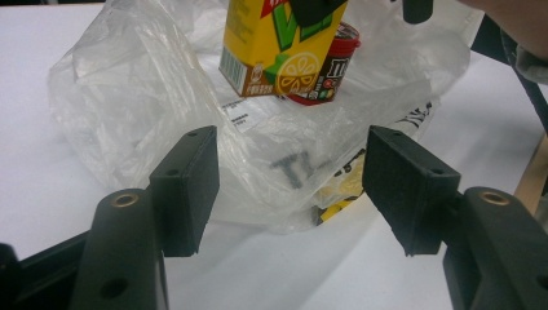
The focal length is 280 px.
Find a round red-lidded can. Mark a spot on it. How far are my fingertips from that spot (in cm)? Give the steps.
Where the fingertips would meet: pixel (286, 143), depth ≈ 10.8 cm
Round red-lidded can: pixel (345, 43), depth ≈ 25.4 cm
Ahead = object depth - fingertip depth = 25.4 - 10.8 = 14.6 cm
Right of the fingertips ≈ 6.0 cm
Down from the fingertips ≈ -9.7 cm
Straight-line distance = √(ahead² + right² + down²) = √(14.6² + 6.0² + (-9.7)²) = 18.5 cm
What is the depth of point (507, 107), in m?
0.421
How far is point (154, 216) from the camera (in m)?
0.063
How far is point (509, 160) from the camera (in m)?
0.315
